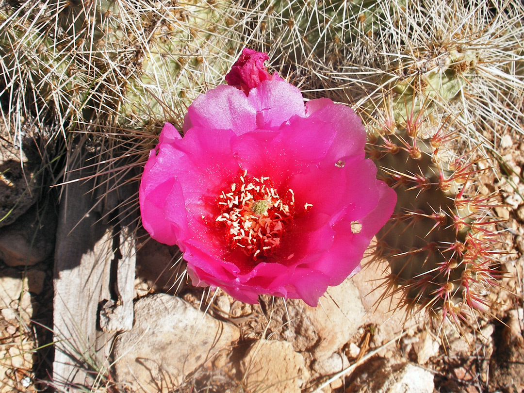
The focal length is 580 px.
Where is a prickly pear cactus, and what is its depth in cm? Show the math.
Position in the image: (435, 221)
Endpoints: (413, 106), (459, 324)
Size in pixels = sqrt((459 - 413)**2 + (324 - 106)**2) = 223 px
Actual size ~ 6.8 cm
Depth = focal length * actual size / size in pixels = 580 * 6.8 / 223 = 17.7 cm
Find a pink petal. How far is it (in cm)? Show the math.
Position in the image: (284, 148)
Endpoints: (238, 161), (335, 136)
Size in pixels = sqrt((335 - 238)**2 + (161 - 136)**2) = 100 px
Actual size ~ 3.0 cm
Depth = focal length * actual size / size in pixels = 580 * 3.0 / 100 = 17.4 cm
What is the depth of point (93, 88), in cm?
21.1
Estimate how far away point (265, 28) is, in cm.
23.8
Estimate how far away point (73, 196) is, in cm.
23.7
